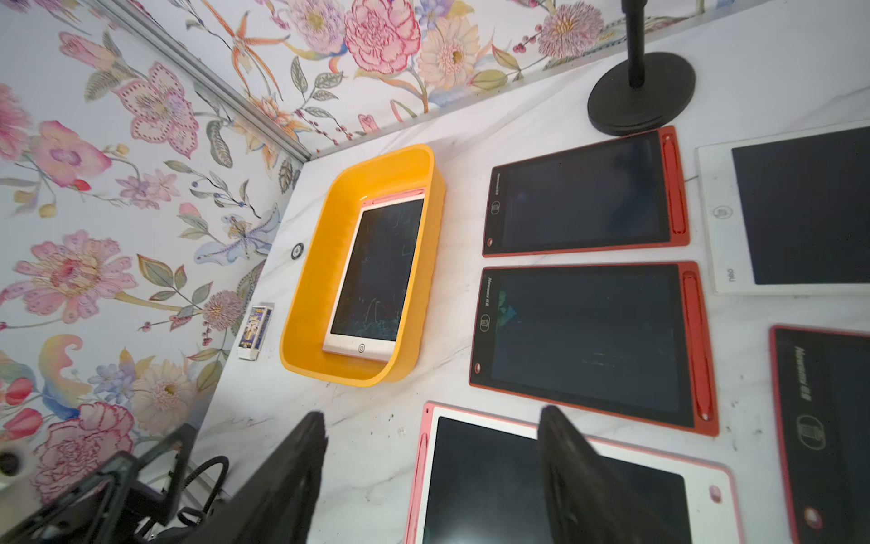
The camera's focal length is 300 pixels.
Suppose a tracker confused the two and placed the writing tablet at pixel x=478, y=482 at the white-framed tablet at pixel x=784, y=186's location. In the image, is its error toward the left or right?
right

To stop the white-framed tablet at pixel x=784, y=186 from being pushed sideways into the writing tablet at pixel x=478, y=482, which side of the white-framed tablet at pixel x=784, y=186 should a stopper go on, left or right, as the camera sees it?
left

